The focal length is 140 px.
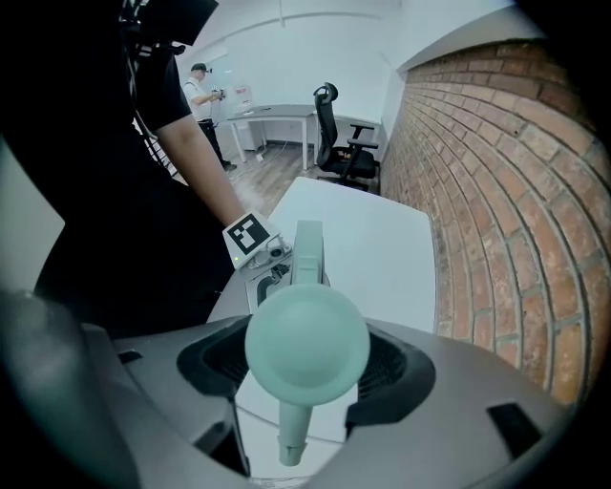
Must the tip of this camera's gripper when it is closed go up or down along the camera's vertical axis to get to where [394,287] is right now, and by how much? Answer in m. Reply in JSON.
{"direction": "down", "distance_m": 0.059}

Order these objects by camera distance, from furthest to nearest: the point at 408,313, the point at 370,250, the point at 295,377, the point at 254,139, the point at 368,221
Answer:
the point at 254,139 > the point at 368,221 > the point at 370,250 > the point at 408,313 > the point at 295,377

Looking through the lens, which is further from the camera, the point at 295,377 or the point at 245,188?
the point at 245,188

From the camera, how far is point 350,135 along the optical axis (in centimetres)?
168.3

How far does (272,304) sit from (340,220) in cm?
45.4

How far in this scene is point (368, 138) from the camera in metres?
1.510

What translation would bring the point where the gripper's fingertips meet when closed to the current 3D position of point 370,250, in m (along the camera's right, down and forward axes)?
(0.218, -0.045, 0.310)

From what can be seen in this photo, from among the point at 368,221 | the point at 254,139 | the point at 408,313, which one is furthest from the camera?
the point at 254,139

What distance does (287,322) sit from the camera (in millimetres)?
62

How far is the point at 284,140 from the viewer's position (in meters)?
2.267

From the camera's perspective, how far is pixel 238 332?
0.217 feet

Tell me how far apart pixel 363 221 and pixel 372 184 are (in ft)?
5.159

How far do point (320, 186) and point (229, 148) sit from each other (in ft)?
10.075

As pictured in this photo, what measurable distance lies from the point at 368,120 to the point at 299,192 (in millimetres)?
1521

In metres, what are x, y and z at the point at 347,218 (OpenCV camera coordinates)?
(0.157, -0.104, 0.481)

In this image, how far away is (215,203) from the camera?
0.267 metres

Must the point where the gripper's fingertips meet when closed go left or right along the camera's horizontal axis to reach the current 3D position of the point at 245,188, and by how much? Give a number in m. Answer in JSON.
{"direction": "left", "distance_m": 0.733}

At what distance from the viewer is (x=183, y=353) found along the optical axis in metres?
0.037

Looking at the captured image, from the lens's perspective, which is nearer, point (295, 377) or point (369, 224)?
point (295, 377)

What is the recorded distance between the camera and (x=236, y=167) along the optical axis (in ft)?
6.705

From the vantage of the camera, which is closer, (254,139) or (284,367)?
(284,367)

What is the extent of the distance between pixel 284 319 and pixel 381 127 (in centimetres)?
243.2

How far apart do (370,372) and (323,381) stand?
0.031 metres

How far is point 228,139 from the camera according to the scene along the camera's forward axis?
2.498 m

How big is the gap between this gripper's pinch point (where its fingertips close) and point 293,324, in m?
0.048

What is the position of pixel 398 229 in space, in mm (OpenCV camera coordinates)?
(342, -65, 452)

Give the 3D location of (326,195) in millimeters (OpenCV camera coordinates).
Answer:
(99, -208, 543)
